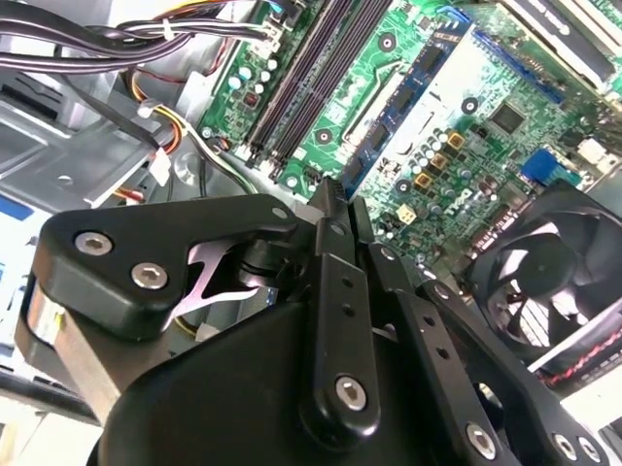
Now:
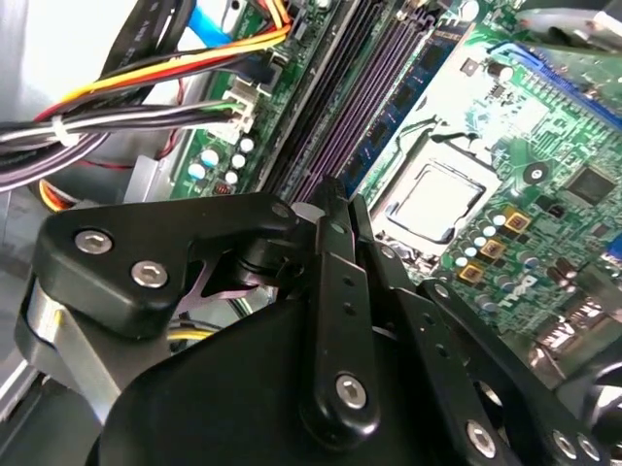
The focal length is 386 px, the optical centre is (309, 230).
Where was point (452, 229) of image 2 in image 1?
[410, 143]
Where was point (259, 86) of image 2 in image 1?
[286, 22]
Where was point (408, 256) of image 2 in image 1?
[379, 165]
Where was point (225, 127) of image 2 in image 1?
[262, 45]
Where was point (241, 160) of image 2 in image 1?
[267, 76]
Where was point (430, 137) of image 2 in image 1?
[396, 71]
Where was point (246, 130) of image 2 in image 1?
[273, 52]
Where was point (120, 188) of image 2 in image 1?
[172, 99]
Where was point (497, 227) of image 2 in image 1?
[442, 144]
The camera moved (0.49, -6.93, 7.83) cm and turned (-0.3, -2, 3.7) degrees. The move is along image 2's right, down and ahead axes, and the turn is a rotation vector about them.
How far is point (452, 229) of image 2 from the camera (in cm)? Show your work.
In image 1: (410, 143)
Lens distortion: small
Corrected for the turn = (410, 143) rotated by (0.3, 2, -3.7) degrees = (419, 133)
Parallax in y = 133 − 229 = -96 px
Pixels from centre = 133 − 230 = -97 px
Depth = (focal length × move down − pixels from centre × move ahead) / parallax = (386 × (-6.93) − (-97) × 7.83) / (-96) = (-2674.98 − (-759.51)) / (-96) = -1915.47 / (-96) = 20.0 cm
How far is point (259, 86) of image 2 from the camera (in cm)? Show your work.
In image 1: (286, 22)
Lens distortion: small
Corrected for the turn = (286, 22) rotated by (0.3, 2, -3.7) degrees = (286, 21)
Parallax in y = 21 − 86 = -65 px
Pixels from centre = 21 − 230 = -209 px
Depth = (focal length × move down − pixels from centre × move ahead) / parallax = (386 × (-6.93) − (-209) × 7.83) / (-65) = (-2674.98 − (-1636.47)) / (-65) = -1038.51 / (-65) = 16.0 cm
